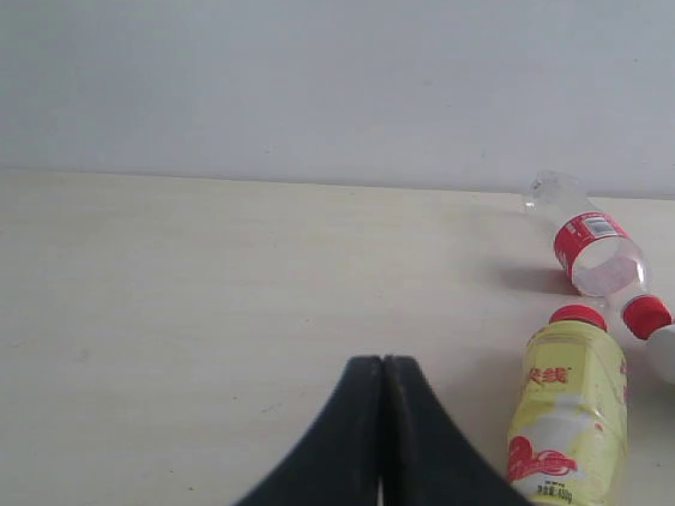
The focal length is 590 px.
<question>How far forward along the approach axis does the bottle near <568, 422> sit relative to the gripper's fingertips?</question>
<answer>158 mm</answer>
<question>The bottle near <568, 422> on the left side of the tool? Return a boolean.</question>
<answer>False</answer>
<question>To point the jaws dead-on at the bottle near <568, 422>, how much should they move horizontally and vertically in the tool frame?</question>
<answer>96 mm to the right, 125 mm down</answer>
